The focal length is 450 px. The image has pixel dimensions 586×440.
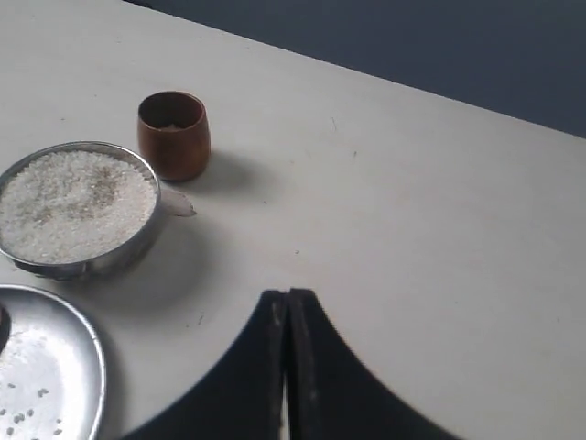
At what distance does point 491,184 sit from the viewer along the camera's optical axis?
552 millimetres

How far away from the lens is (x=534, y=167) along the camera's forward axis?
58.3 cm

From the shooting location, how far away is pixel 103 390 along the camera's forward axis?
1.106ft

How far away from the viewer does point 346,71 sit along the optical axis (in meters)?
0.678

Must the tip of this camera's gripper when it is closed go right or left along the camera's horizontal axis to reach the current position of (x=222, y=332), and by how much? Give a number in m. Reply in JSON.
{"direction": "left", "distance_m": 0.059}

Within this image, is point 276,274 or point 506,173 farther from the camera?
point 506,173

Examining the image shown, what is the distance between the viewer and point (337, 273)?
44.4 centimetres

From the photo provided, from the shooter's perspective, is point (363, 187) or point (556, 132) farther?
point (556, 132)

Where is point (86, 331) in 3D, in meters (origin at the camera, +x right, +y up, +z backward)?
(-0.165, -0.104, -0.365)

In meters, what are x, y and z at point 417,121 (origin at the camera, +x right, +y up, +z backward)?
(0.171, 0.109, -0.617)

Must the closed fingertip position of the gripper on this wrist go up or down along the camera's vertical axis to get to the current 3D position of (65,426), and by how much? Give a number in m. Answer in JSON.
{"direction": "down", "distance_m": 0.131}

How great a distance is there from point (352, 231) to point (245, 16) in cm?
63.2

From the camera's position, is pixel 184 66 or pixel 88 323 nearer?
pixel 88 323

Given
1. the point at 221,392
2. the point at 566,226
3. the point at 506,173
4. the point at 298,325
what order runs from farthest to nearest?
the point at 506,173 → the point at 566,226 → the point at 298,325 → the point at 221,392

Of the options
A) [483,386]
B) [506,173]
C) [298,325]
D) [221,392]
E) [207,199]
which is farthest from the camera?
[506,173]

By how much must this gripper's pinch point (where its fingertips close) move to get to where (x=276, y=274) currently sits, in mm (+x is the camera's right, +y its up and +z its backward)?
(-15, -39, -315)

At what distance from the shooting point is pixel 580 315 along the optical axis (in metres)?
0.447

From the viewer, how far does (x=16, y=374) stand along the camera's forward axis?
13.75 inches

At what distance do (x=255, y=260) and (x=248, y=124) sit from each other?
20.5cm

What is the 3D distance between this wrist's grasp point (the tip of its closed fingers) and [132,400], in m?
0.285

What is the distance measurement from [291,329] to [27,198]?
0.371 meters

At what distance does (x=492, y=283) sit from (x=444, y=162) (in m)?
0.172

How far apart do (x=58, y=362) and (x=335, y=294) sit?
239mm

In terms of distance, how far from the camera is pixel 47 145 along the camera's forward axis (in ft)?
1.678

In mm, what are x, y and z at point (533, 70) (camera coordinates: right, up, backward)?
(440, 239, -830)

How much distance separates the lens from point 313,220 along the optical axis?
0.484 m

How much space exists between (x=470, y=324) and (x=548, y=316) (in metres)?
0.084
